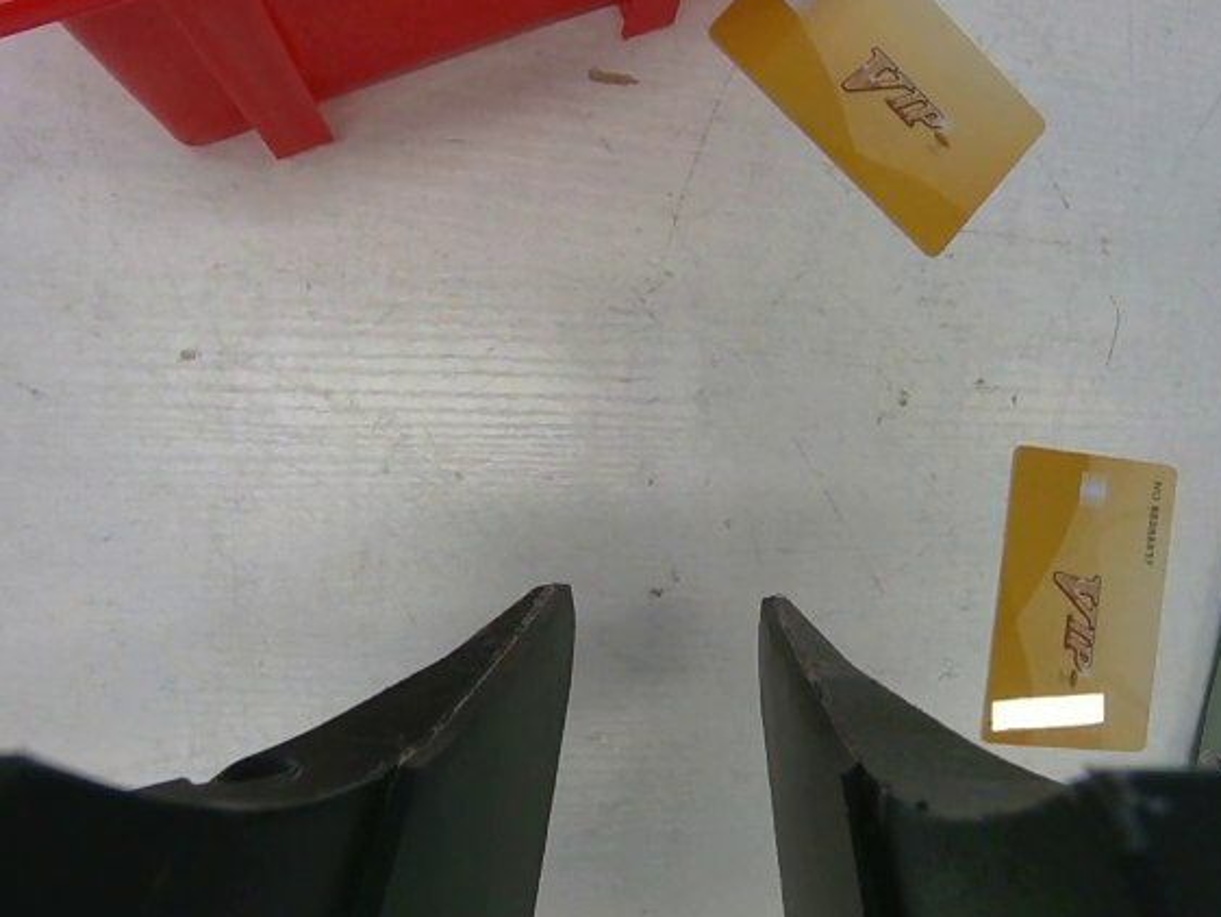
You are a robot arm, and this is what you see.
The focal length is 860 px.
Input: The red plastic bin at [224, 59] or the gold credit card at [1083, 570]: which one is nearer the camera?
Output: the red plastic bin
